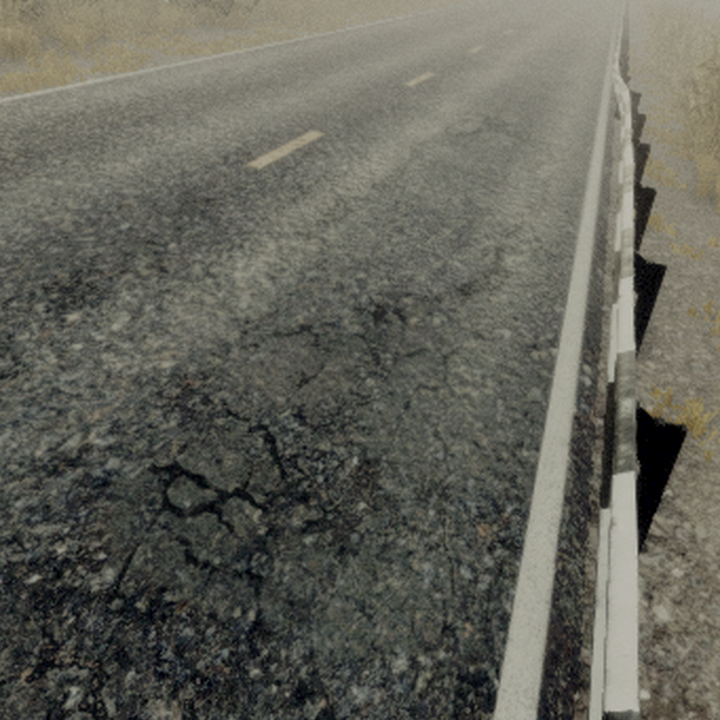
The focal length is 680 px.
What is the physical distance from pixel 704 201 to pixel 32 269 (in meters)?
8.47

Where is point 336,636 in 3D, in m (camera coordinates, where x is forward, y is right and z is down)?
(2.94, -0.07, 1.11)

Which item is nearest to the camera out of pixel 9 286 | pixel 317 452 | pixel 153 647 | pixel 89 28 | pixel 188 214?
pixel 153 647

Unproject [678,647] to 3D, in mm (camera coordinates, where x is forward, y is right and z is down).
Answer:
(3174, 1530, 1357)

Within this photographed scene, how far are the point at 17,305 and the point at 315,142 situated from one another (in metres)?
4.63

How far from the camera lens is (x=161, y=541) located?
325cm

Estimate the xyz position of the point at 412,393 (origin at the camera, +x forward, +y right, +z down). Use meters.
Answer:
(4.32, 0.36, 0.20)

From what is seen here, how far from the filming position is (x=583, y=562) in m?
3.50

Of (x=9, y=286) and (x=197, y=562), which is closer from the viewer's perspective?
(x=197, y=562)

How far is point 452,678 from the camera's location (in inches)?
112

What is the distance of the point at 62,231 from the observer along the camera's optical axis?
5.63 metres

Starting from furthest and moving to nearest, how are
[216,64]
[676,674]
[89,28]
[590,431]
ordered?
[89,28]
[216,64]
[590,431]
[676,674]

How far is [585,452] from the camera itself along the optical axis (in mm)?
4166

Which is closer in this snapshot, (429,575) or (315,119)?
(429,575)

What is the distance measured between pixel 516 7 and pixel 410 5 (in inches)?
333

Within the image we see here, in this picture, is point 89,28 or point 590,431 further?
point 89,28

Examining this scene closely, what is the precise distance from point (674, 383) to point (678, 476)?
113 centimetres

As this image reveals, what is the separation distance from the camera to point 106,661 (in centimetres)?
280

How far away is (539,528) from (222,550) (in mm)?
1556

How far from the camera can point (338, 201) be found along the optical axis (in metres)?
6.80

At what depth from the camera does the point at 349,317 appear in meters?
4.98

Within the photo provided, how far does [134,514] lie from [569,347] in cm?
321

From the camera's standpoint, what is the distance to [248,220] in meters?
6.16
